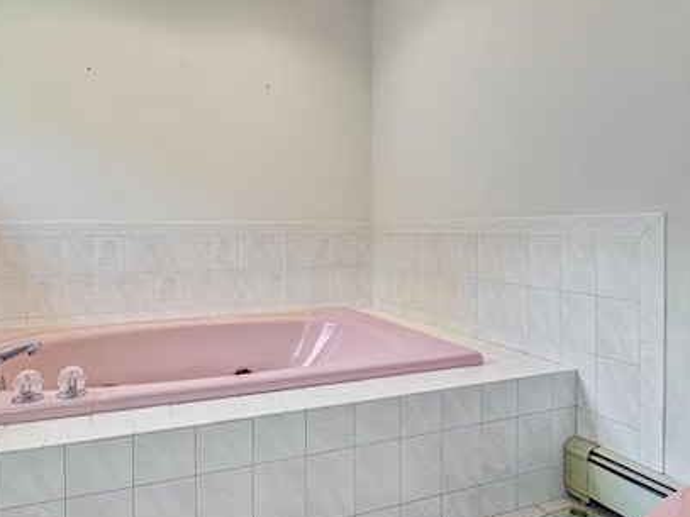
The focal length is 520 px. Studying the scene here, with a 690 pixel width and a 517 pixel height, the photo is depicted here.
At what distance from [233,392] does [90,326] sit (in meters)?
1.18

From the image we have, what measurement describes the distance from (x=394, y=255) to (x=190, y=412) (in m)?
1.76

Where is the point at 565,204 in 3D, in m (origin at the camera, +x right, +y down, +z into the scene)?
(0.81, -0.21, 1.99)

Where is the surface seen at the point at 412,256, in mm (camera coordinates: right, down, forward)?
(358, -16, 2853)

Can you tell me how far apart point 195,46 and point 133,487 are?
2198mm

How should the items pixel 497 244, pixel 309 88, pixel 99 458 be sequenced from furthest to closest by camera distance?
pixel 309 88 > pixel 497 244 > pixel 99 458

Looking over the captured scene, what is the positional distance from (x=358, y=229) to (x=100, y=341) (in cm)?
156

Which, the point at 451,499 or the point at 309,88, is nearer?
the point at 451,499

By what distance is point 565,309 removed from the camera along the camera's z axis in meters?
2.01

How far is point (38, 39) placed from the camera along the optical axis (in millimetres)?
2371

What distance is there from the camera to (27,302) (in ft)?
7.98

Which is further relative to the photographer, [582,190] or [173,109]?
[173,109]

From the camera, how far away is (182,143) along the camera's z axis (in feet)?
8.84

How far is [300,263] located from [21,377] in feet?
5.65

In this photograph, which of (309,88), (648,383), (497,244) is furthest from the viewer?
(309,88)

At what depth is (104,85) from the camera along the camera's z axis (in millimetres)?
2508

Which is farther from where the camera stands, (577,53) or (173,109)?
(173,109)

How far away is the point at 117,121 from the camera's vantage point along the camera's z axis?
2.55m

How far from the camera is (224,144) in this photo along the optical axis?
280 centimetres

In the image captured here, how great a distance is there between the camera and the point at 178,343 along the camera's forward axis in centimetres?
250

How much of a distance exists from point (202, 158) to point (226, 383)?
1507mm

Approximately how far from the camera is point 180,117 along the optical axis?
2.68 metres

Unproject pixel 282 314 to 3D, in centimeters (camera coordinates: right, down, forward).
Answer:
(-34, 29, 280)
